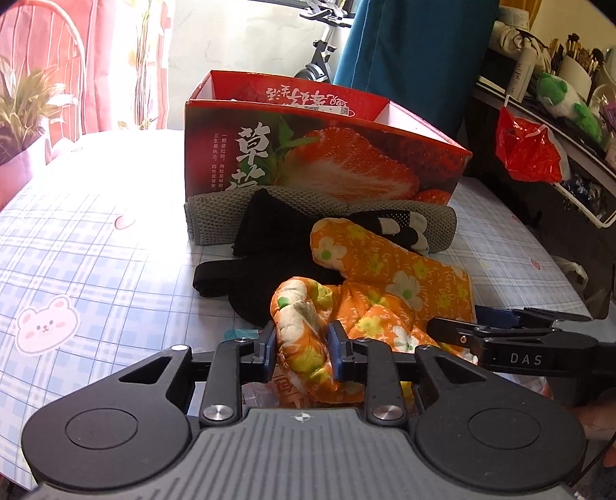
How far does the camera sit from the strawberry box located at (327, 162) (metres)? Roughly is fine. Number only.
0.26

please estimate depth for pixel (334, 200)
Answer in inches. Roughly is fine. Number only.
11

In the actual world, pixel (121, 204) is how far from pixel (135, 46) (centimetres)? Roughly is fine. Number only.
59

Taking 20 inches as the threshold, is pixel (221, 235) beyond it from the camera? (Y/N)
N

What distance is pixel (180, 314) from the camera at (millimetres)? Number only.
205

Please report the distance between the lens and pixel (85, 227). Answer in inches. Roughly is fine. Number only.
10

